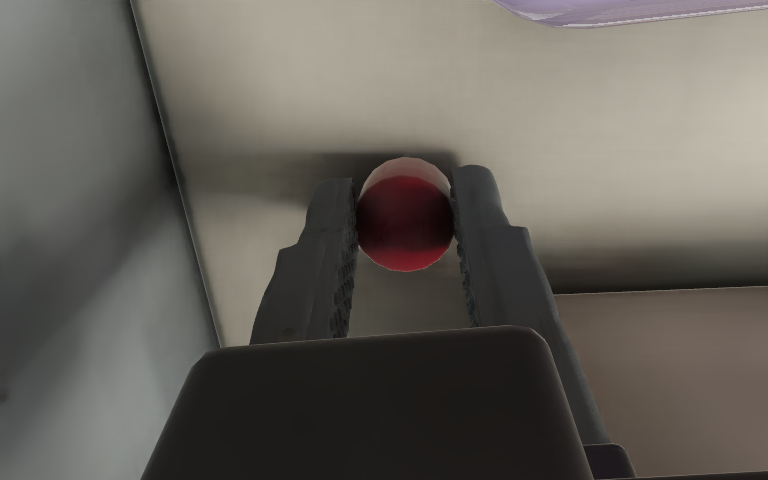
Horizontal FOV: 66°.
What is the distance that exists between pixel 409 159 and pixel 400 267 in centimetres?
3.2

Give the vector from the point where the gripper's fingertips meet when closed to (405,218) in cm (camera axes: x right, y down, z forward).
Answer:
(0.0, 0.6, -1.8)

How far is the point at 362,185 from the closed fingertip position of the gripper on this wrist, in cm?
1.8

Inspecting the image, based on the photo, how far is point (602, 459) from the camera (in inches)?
2.87

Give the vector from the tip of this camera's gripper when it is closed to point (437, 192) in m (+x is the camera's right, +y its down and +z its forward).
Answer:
(0.008, -0.001, -0.015)

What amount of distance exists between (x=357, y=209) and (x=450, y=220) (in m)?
0.025

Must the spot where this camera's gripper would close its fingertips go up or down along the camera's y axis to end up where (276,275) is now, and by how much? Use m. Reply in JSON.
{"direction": "down", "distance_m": 0.019}

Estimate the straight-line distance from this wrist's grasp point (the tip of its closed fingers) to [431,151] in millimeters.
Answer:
17

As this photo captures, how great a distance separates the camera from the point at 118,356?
6.24 inches

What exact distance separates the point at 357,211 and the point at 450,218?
0.025m

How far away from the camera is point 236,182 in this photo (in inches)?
7.31

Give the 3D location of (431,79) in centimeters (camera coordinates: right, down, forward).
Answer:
(1.3, -4.5, 16.6)

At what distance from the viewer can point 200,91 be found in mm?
175

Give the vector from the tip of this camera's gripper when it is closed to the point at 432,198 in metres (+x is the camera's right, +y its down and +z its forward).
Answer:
(0.007, 0.001, -0.016)

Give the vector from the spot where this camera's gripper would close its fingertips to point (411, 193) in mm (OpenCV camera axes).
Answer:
(1, 0, -17)

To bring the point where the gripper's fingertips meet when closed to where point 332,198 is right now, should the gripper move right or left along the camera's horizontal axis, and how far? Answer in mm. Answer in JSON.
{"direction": "left", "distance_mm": 19}

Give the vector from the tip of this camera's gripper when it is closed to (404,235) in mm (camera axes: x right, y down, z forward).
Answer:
(-1, 11, -16)

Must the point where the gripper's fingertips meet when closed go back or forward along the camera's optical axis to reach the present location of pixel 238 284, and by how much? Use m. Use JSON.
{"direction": "forward", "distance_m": 0.032}

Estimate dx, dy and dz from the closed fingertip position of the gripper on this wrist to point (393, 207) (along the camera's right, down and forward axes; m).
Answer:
(-0.003, 0.003, -0.017)

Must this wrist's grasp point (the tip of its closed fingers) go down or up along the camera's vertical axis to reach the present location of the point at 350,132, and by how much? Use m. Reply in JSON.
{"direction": "up", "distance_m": 0.020}
